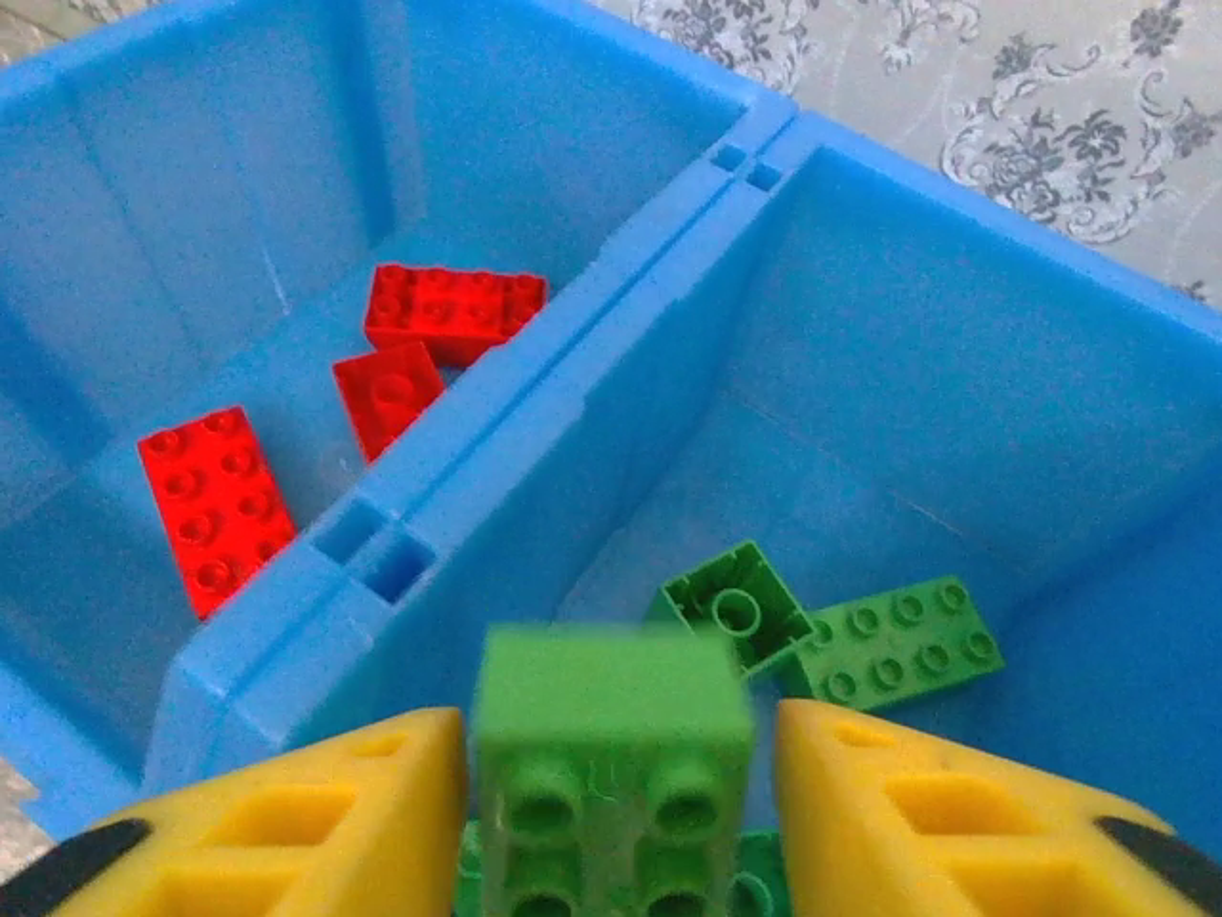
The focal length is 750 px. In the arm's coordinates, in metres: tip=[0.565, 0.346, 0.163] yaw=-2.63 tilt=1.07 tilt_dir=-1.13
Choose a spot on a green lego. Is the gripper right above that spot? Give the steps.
Green lego: at (613, 734)
Where the gripper would land: (622, 741)
Offset right in the picture ≈ -0.003 m
Offset up in the picture ≈ -0.004 m
Picture right, in the arm's axes = (cos(yaw), sin(yaw)) = (cos(-2.63), sin(-2.63)) = (-0.872, -0.490)
Picture up, in the arm's axes = (-sin(yaw), cos(yaw)) = (0.490, -0.872)
Move = offset right * picture right + offset up * picture up = -0.003 * (-0.872, -0.490) + (-0.004) * (0.490, -0.872) = (0.001, 0.005) m
New position = tip + move = (0.565, 0.346) + (0.001, 0.005) = (0.566, 0.351) m
Length of the move = sqrt(0.001^2 + 0.005^2) = 0.005 m
Lined up (within 0.02 m)? 0.005 < 0.02, so yes
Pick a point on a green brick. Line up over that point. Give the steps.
Green brick: at (902, 644)
Where the gripper would land: (622, 741)
Offset right in the picture ≈ 0.100 m
Offset up in the picture ≈ 0.060 m
Picture right, in the arm's axes = (cos(yaw), sin(yaw)) = (cos(-2.63), sin(-2.63)) = (-0.872, -0.490)
Picture up, in the arm's axes = (-sin(yaw), cos(yaw)) = (0.490, -0.872)
Move = offset right * picture right + offset up * picture up = 0.100 * (-0.872, -0.490) + 0.060 * (0.490, -0.872) = (-0.058, -0.101) m
New position = tip + move = (0.565, 0.346) + (-0.058, -0.101) = (0.507, 0.245) m
Length of the move = sqrt((-0.058)^2 + (-0.101)^2) = 0.116 m
Lined up before the move (within 0.02 m)? 0.116 >= 0.02, so no
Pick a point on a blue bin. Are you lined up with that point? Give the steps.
Blue bin: at (214, 163)
Where the gripper would land: (622, 741)
Offset right in the picture ≈ -0.115 m
Offset up in the picture ≈ 0.179 m
Picture right, in the arm's axes = (cos(yaw), sin(yaw)) = (cos(-2.63), sin(-2.63)) = (-0.872, -0.490)
Picture up, in the arm's axes = (-sin(yaw), cos(yaw)) = (0.490, -0.872)
Move = offset right * picture right + offset up * picture up = -0.115 * (-0.872, -0.490) + 0.179 * (0.490, -0.872) = (0.188, -0.100) m
New position = tip + move = (0.565, 0.346) + (0.188, -0.100) = (0.753, 0.246) m
Length of the move = sqrt(0.188^2 + (-0.100)^2) = 0.213 m
Lined up (within 0.02 m)? 0.213 >= 0.02, so no
